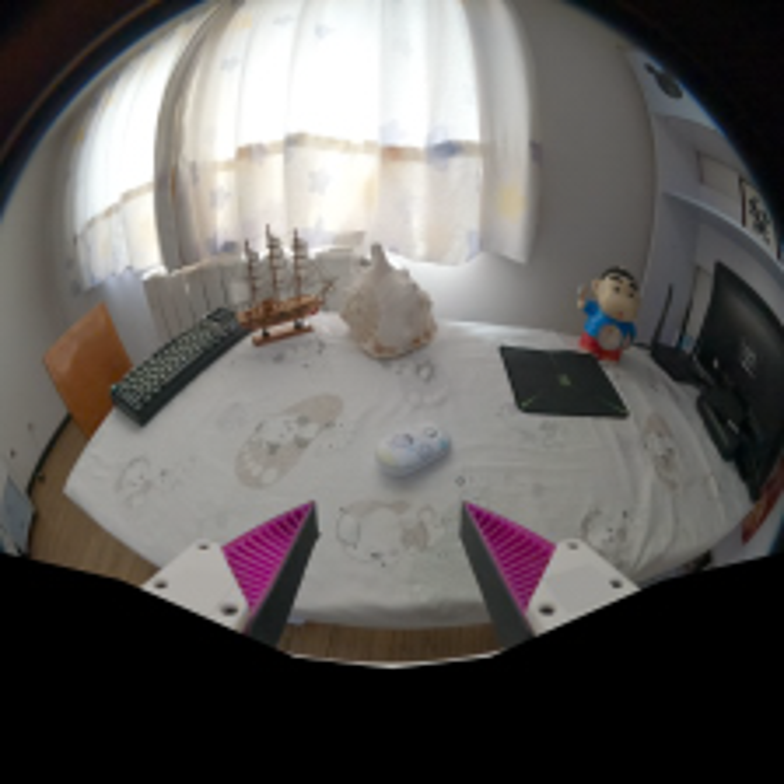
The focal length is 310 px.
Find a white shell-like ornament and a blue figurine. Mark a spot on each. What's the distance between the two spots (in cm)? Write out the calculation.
White shell-like ornament: pixel (386, 309), depth ≈ 52.7 cm
Blue figurine: pixel (614, 313), depth ≈ 50.8 cm
Gap in the image plane ≈ 48.2 cm
Depth gap = 52.7 - 50.8 = 1.9 cm
Straight-line distance = √(gap in the image plane² + depth gap²) = √(48.2² + 1.9²) = 48.2 cm
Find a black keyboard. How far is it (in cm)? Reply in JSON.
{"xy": [180, 362], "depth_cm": 46.4}
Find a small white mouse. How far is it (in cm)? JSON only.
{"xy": [418, 449], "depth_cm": 36.8}
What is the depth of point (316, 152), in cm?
59.5
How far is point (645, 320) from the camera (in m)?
0.774
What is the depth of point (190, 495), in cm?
30.5
